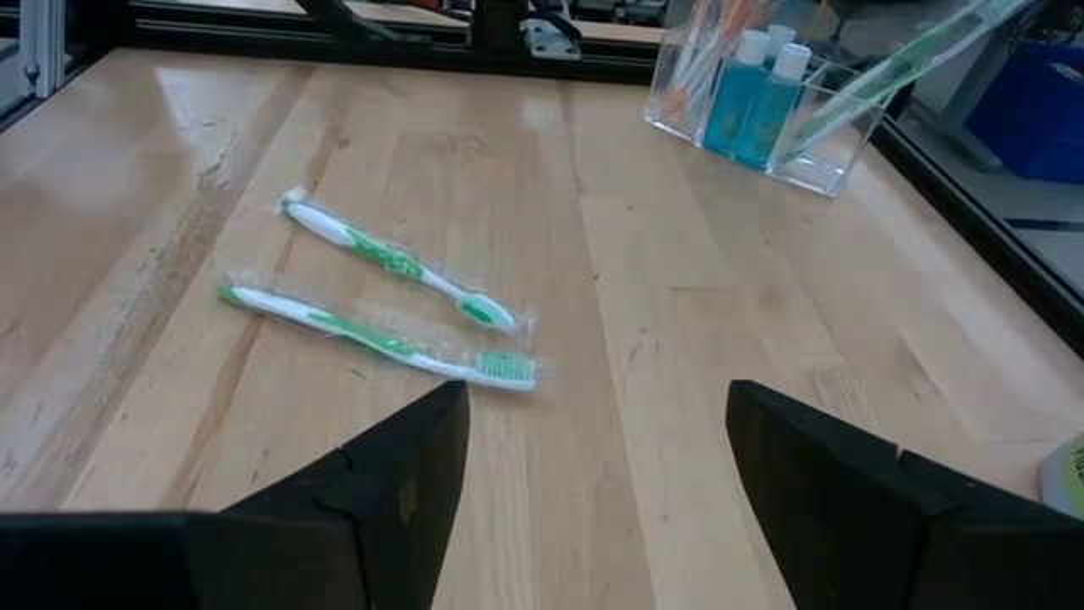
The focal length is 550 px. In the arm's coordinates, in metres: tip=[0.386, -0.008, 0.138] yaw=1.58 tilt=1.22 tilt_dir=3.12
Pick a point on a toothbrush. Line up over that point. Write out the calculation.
Toothbrush: at (480, 307)
Spot straight below the gripper: below the picture
Error right in the picture ≈ -0.039 m
Error up in the picture ≈ 0.153 m
Picture right, in the arm's axes = (cos(yaw), sin(yaw)) = (cos(1.58), sin(1.58)) = (-0.009, 1.000)
Picture up, in the arm's axes = (-sin(yaw), cos(yaw)) = (-1.000, -0.009)
Move = error right × picture right + error up × picture up = -0.039 × (-0.009, 1.000) + 0.153 × (-1.000, -0.009) = (-0.153, -0.040) m
Target = tip + move = (0.386, -0.008) + (-0.153, -0.040) = (0.233, -0.048) m
Distance to move = √((-0.153)² + (-0.040)²) = 0.158 m
Lined up already (within 0.02 m)? 0.158 ≥ 0.02, so no
